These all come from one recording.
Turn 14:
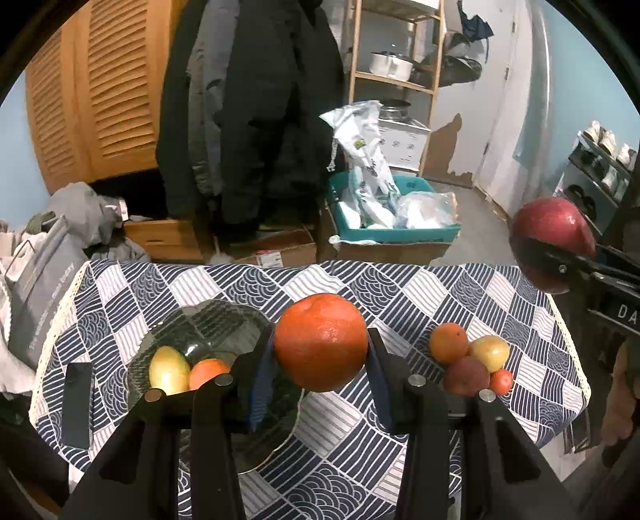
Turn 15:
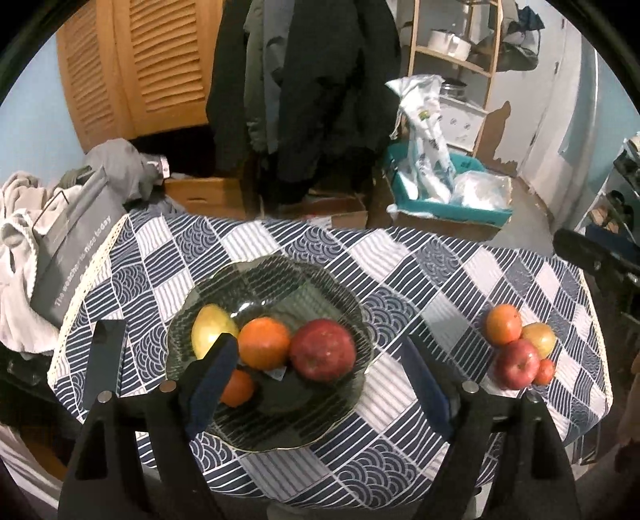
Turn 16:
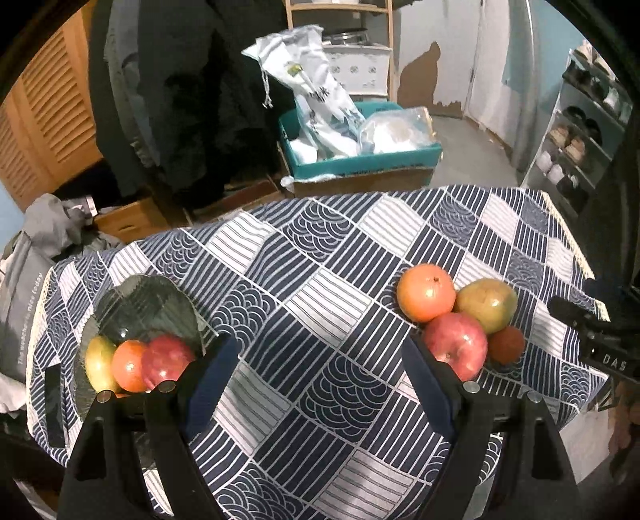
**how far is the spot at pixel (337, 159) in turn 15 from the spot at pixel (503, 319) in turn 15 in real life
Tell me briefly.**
Approximately 565 millimeters.

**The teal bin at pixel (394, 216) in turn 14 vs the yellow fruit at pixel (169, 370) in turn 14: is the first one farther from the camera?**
Yes.

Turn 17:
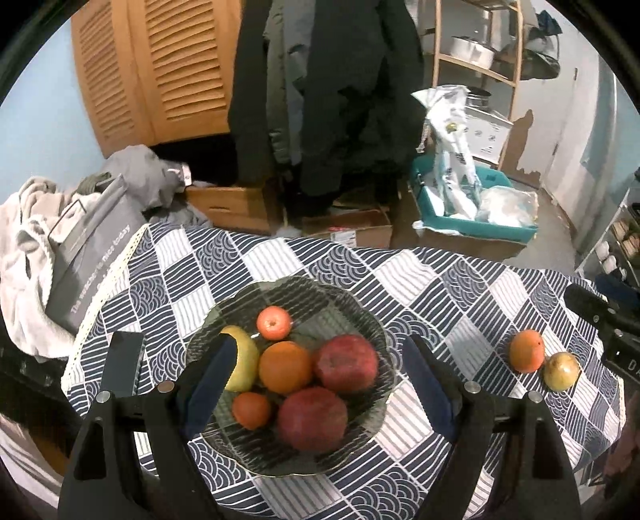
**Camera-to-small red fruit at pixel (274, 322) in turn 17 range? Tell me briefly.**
About 296 millimeters.

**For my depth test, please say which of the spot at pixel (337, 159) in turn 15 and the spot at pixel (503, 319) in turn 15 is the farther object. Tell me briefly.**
I'd go with the spot at pixel (337, 159) in turn 15.

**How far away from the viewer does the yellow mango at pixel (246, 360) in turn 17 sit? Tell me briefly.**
255 millimeters or so.

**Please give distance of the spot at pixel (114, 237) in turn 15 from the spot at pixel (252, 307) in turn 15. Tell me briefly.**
Approximately 348 millimeters.

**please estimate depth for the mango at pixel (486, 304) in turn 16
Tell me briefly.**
210 millimeters.

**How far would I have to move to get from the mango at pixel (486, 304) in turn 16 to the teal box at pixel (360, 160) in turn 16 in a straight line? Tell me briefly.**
About 365 millimeters apart.

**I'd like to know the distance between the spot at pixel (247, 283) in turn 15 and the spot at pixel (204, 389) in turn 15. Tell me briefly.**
roughly 278 millimeters

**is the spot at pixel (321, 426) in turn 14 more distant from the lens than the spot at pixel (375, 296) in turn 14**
No.

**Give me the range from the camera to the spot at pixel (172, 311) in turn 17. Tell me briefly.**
Depth: 344 millimeters.

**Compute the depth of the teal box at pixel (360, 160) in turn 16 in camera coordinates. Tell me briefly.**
It's roughly 454 millimeters from the lens.

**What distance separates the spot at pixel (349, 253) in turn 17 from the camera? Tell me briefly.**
It's about 373 millimeters away.

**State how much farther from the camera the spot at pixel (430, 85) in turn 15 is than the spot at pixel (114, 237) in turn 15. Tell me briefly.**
About 78 millimeters further away.

